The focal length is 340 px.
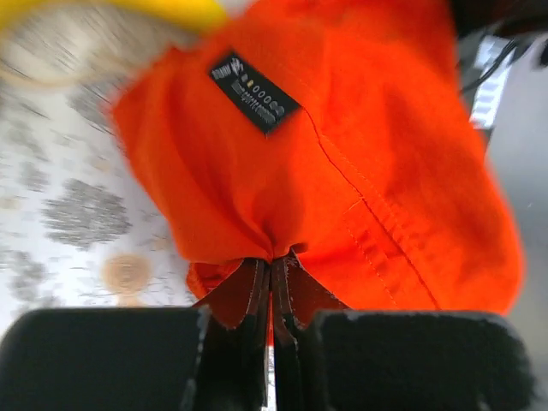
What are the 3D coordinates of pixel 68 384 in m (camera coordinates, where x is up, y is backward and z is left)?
(-0.015, -0.029, 0.018)

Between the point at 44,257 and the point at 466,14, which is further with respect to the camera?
the point at 44,257

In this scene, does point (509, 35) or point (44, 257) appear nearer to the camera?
point (509, 35)

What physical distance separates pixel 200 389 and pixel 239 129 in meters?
0.132

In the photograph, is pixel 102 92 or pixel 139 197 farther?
pixel 139 197

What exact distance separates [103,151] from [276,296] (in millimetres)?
217

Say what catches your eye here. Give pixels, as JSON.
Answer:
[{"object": "cloth", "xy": [342, 154]}]

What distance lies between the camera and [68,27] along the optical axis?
218 millimetres

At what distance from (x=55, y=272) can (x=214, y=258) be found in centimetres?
21.0

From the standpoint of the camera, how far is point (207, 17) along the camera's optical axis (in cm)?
22.1

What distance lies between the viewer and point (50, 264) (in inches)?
10.52

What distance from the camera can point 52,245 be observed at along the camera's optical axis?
0.862 feet

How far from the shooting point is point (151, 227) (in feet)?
0.908

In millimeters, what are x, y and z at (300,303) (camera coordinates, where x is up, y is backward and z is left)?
(-22, -81, -6)

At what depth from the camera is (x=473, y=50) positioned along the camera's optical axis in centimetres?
29.4

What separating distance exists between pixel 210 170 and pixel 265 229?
37mm

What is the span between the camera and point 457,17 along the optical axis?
23.5cm

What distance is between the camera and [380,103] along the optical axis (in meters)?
0.191
